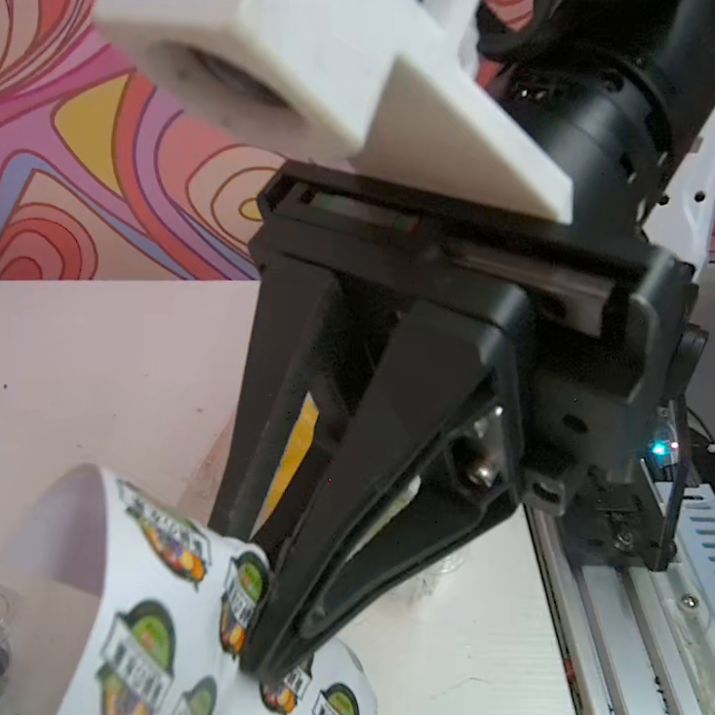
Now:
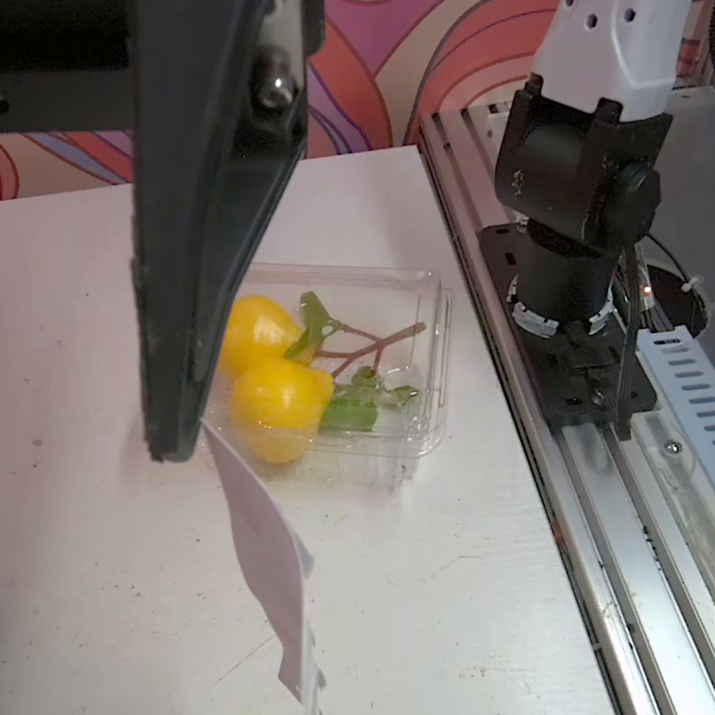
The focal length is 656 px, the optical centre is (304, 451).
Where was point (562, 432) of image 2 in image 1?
[582, 571]
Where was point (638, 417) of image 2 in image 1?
[657, 568]
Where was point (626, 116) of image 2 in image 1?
moved
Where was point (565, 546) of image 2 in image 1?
[576, 685]
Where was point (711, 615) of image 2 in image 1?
out of view
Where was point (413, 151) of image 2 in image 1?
hidden
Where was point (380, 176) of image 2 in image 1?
hidden
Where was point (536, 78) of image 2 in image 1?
moved
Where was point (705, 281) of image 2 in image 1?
out of view
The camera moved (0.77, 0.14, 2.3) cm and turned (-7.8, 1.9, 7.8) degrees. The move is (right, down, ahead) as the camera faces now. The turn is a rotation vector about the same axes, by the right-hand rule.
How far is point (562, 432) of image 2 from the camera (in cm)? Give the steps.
Same point in image 1: (582, 571)
Lens distortion: small, but non-square pixels can throw off triangulation
Estimated depth ≈ 41.7 cm
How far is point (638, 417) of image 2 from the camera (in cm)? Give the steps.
Same point in image 1: (657, 568)
Lens distortion: small, but non-square pixels can throw off triangulation
Estimated depth ≈ 41.6 cm
